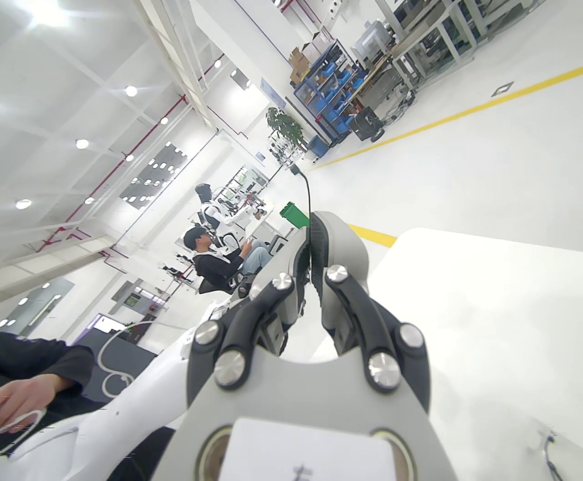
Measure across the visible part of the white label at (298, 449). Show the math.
Real size: about 3.7 cm
Opposite edges: (227, 449), (391, 449)
Size in pixels = 391 - 227 = 164 px
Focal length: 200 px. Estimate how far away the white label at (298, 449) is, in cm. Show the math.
Distance = focal length * real size / size in pixels = 200 * 3.7 / 164 = 4.5 cm
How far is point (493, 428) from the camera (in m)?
0.233
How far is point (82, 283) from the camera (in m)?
4.889
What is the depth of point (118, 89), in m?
4.059
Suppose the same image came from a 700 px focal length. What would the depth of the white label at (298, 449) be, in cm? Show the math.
Distance = focal length * real size / size in pixels = 700 * 3.7 / 164 = 15.8 cm
